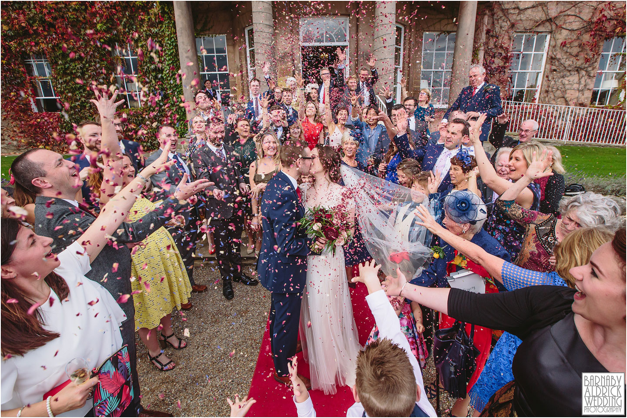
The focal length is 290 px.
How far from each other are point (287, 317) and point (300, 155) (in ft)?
4.88

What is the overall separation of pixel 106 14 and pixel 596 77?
18339 millimetres

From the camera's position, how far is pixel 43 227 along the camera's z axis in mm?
1926

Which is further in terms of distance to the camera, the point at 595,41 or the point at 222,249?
the point at 595,41

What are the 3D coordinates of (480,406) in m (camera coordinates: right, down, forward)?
(1.21, 1.43, 2.11)

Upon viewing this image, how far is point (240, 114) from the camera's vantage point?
280 inches

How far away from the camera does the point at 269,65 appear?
9141 millimetres

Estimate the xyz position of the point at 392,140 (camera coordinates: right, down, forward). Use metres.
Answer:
(1.31, -1.13, 4.84)

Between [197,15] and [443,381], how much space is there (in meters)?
13.3

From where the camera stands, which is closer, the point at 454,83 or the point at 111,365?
the point at 111,365

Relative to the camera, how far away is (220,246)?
438 cm

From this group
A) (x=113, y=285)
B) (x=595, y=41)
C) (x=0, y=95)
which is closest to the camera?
(x=113, y=285)

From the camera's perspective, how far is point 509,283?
6.15 ft

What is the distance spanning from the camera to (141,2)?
980cm

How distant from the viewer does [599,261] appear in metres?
1.17

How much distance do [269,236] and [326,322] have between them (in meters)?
1.00

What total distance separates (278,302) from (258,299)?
64.1 inches

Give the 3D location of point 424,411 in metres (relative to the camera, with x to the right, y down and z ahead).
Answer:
(0.53, 0.98, 1.41)

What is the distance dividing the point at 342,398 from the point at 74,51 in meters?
13.2

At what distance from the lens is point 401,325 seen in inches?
104

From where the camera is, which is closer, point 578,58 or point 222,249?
point 222,249

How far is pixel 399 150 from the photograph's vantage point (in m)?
4.79

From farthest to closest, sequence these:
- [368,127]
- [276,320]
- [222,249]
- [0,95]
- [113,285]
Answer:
1. [0,95]
2. [368,127]
3. [222,249]
4. [276,320]
5. [113,285]
